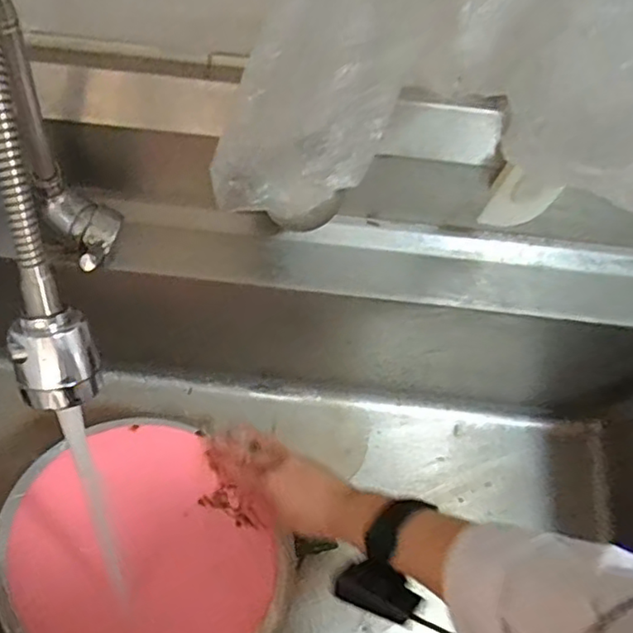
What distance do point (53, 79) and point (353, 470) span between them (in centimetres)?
53.1

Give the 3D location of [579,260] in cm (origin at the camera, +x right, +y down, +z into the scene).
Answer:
(23.8, -4.0, 68.3)

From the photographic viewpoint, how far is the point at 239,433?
0.60 m

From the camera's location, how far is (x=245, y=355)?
857 millimetres

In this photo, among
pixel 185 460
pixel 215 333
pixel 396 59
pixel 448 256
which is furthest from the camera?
pixel 215 333

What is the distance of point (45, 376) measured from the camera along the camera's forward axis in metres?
0.32

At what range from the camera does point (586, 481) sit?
2.623 feet

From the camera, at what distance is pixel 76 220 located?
1.715 feet

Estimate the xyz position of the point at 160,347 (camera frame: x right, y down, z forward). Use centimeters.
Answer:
(-22.9, 4.8, 87.4)

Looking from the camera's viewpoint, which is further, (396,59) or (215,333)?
(215,333)

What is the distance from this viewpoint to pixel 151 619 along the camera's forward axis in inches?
19.73

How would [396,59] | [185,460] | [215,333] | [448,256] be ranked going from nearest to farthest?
[396,59] < [185,460] < [448,256] < [215,333]

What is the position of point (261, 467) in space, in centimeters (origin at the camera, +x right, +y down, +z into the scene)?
(-5.3, 14.2, 55.4)

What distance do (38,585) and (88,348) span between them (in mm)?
299

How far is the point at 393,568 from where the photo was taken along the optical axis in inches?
18.65

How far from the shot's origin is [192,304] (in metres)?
0.84

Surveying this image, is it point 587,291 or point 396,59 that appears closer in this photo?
point 396,59

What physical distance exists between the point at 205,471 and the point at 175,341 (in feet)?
1.04

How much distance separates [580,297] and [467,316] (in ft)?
0.35

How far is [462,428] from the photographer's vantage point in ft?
2.65

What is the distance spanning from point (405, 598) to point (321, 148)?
0.34 meters

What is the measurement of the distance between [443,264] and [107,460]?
0.37 metres

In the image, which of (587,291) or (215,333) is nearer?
(587,291)
